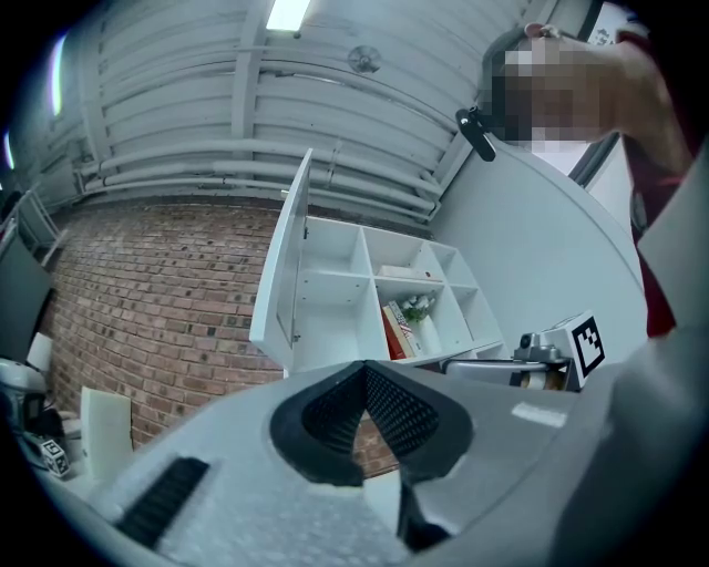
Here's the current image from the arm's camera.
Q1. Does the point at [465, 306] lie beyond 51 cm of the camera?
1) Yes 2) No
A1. 1)

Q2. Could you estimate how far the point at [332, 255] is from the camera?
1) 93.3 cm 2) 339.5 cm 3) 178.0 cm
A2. 1)

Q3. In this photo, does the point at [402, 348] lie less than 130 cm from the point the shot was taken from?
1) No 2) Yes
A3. 2)

